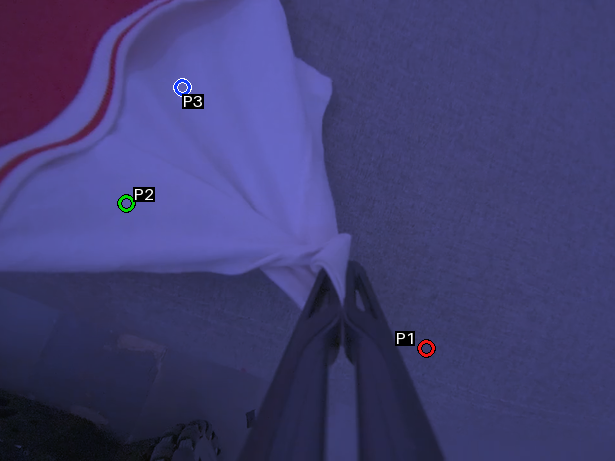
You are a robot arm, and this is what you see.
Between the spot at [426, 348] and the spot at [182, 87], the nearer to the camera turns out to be the spot at [182, 87].
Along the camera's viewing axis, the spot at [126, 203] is 4.7 in out.
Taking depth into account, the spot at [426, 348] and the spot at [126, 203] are 5.6 in apart.
